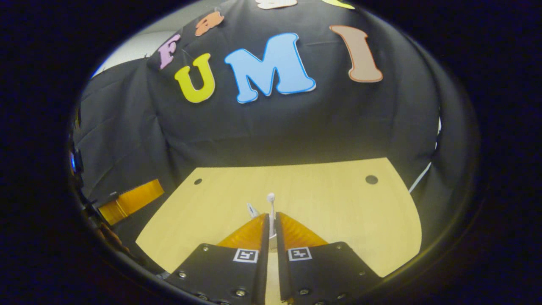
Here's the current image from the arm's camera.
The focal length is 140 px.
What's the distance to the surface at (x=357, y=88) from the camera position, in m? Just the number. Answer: 0.338
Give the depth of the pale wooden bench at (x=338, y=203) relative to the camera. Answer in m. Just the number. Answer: 0.400
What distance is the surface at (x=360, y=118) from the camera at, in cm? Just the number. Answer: 41.0
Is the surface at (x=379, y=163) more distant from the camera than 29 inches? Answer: nope
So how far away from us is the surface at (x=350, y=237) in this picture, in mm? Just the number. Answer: 279
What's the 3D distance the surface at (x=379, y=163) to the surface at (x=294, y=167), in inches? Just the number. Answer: 16.5
